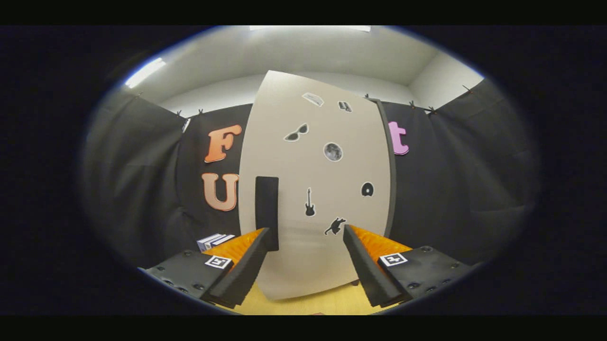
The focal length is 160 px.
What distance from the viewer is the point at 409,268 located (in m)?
0.06

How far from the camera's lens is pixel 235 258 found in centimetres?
8.3

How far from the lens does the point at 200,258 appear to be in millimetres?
66

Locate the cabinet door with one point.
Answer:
(315,189)

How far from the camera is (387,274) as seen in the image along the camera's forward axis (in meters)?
0.06

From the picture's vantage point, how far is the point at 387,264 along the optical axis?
0.218 ft

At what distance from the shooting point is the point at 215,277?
5.2cm

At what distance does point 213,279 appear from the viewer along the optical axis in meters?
0.05

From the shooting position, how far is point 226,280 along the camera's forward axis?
0.06 metres

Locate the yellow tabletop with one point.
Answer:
[313,305]
